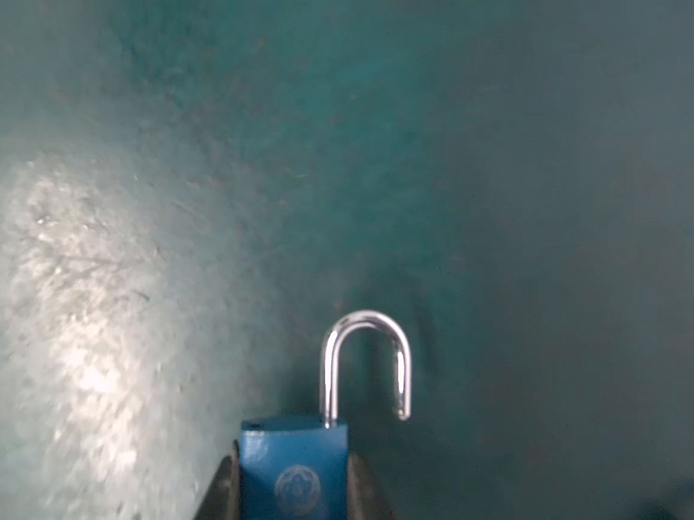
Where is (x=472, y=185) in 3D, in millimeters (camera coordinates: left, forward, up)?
(-39, 134, 22)

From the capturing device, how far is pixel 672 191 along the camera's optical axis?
5.75 inches

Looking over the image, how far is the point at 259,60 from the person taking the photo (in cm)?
12.3

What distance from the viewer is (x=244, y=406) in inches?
4.69

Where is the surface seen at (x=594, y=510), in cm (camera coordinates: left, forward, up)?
(-7.4, 13.8, -7.2)

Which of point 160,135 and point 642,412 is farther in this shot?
point 642,412

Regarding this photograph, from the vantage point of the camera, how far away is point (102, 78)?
0.11 meters

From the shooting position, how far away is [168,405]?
115mm

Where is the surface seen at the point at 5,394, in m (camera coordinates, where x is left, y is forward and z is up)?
(0.099, 0.107, -0.037)

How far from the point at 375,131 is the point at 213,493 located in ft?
0.33

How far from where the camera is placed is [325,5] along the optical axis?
12.7 centimetres

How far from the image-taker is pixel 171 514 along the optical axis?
0.11 metres

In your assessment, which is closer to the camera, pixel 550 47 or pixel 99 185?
pixel 99 185

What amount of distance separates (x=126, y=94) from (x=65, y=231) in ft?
0.14

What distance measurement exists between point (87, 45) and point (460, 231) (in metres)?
0.13

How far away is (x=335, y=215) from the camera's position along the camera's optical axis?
0.13 m

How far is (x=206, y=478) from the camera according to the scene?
117 millimetres

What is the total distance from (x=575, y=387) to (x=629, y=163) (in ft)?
0.23

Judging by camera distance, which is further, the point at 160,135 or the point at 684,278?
the point at 684,278

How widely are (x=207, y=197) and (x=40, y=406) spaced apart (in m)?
0.07

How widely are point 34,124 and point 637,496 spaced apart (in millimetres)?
214
